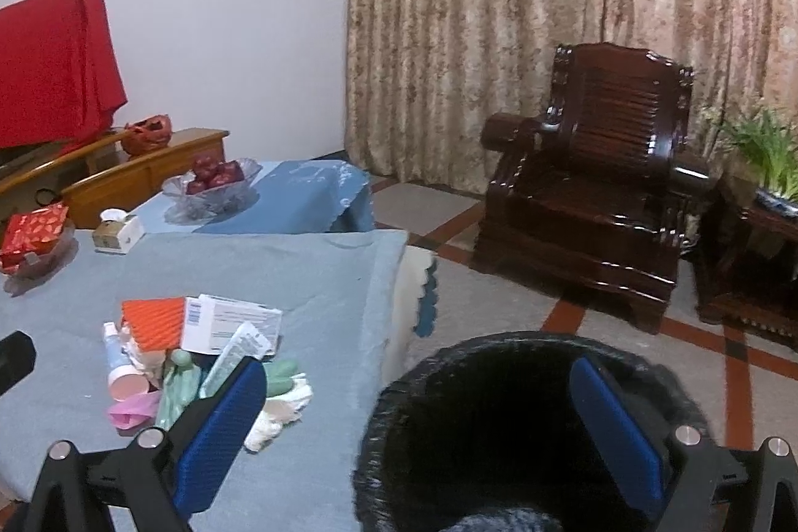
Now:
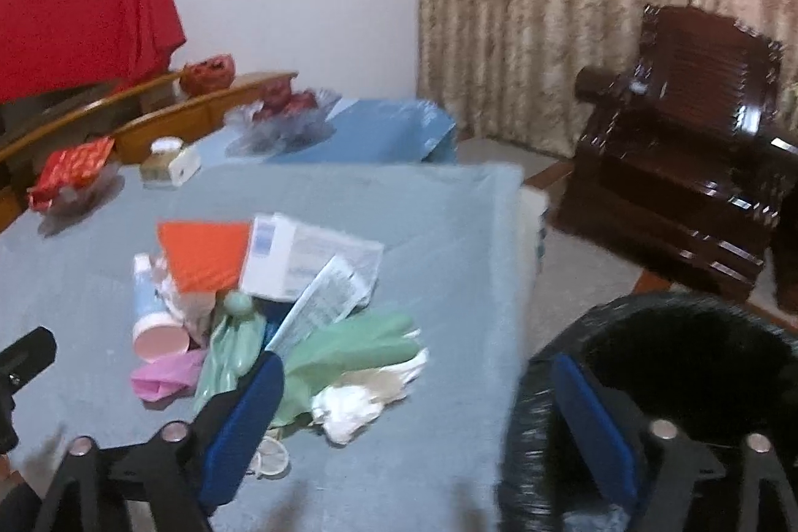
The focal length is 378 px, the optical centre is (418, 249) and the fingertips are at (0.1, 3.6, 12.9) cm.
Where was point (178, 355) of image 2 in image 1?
[141, 395]
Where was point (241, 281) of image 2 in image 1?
[181, 342]
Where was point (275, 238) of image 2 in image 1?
[201, 313]
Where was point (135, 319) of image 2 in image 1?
[109, 370]
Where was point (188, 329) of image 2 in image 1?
[147, 377]
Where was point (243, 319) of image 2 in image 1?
[184, 368]
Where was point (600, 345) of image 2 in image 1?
[444, 379]
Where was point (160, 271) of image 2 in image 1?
[125, 336]
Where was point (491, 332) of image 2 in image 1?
[355, 372]
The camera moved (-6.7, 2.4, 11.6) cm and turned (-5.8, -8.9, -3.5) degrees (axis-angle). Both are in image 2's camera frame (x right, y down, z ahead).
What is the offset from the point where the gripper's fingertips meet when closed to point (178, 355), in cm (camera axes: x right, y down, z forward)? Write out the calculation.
In image 1: (141, 395)
Lens distortion: too large to triangulate
Depth ≈ 25.4 cm
Right of the camera ≈ -19.6 cm
Down from the camera ≈ 8.6 cm
From the fingertips = (right, down, depth) − fingertips = (-19.6, 8.6, 25.4) − (0.1, 3.6, 12.9) = (-19.7, 5.0, 12.5) cm
Between the fingers? no
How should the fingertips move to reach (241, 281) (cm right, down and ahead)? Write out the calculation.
In image 1: (181, 342)
Lens distortion: too large to triangulate
Depth ≈ 24.5 cm
Right of the camera ≈ -12.5 cm
Down from the camera ≈ 2.2 cm
From the fingertips = (right, down, depth) − fingertips = (-12.5, 2.2, 24.5) − (0.1, 3.6, 12.9) = (-12.6, -1.4, 11.6) cm
Between the fingers? no
